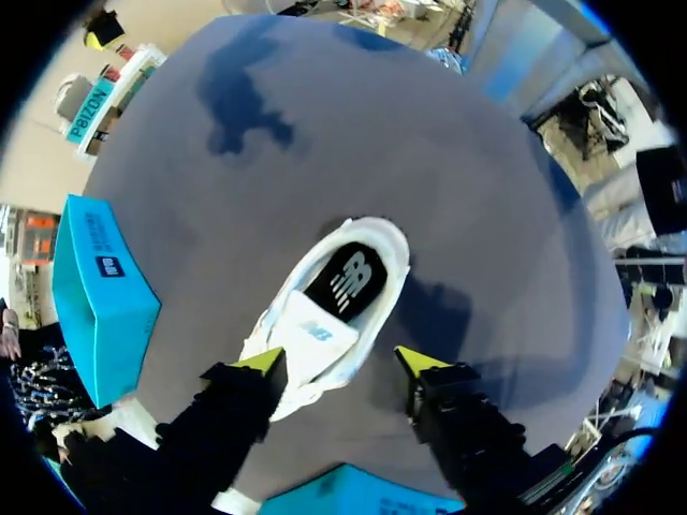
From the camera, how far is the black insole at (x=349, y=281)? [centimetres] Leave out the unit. 22.7
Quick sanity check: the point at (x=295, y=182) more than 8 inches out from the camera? yes
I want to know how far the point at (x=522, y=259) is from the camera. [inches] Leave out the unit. 9.8
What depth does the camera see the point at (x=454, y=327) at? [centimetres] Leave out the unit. 25.7
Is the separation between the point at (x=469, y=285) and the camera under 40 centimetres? yes
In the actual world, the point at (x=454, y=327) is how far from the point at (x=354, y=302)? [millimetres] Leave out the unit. 142
